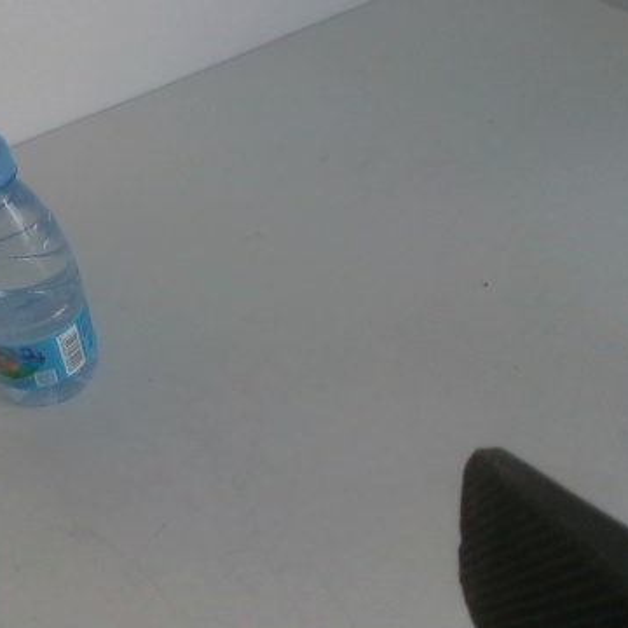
left or right the bottle at [16, 273] = left
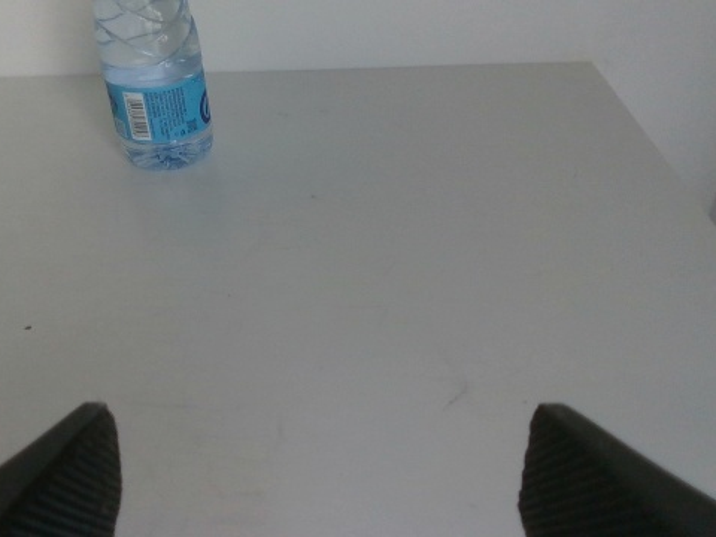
left or right the bottle at [146, 35] = left
